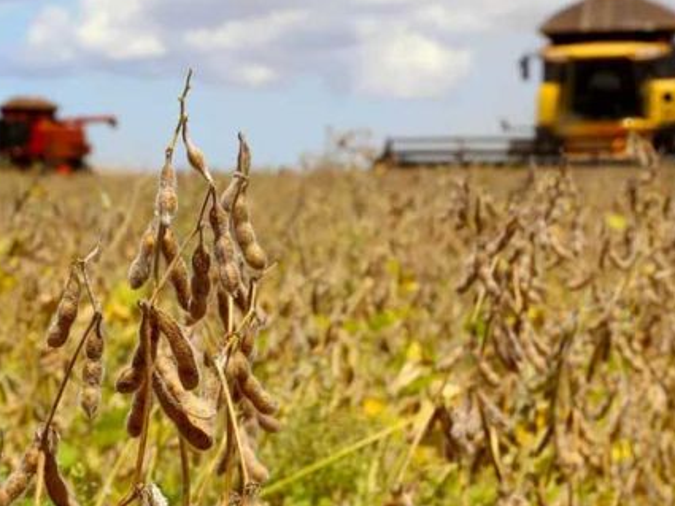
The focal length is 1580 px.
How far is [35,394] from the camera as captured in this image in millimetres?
3179

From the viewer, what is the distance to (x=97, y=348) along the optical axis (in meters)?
1.14

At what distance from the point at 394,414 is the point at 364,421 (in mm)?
86

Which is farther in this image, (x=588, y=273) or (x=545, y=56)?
(x=545, y=56)

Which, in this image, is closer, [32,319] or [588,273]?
[588,273]

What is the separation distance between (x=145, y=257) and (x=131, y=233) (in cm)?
458

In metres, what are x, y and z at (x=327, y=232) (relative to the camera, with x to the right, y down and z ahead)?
(-0.04, -0.09, 6.85)

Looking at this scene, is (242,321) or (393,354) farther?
(393,354)

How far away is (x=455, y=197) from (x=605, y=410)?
485mm

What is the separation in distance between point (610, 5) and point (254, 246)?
30.6m

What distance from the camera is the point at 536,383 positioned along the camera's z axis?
8.16 feet

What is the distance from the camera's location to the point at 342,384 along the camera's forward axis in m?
3.49

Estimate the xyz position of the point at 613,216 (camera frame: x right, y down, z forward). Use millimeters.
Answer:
(743, -98, 4298)

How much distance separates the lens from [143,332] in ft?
3.46

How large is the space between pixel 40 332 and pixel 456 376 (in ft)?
3.75

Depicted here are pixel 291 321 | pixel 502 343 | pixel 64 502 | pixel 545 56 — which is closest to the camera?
pixel 64 502

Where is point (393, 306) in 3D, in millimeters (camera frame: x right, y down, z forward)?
(145, 141, 4129)

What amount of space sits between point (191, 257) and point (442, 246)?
347 cm

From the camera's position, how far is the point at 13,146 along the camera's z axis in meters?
35.7

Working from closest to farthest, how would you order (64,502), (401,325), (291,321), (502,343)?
1. (64,502)
2. (502,343)
3. (291,321)
4. (401,325)

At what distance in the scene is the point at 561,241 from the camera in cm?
269

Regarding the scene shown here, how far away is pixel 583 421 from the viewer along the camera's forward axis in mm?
2380

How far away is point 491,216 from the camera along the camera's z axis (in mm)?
2482
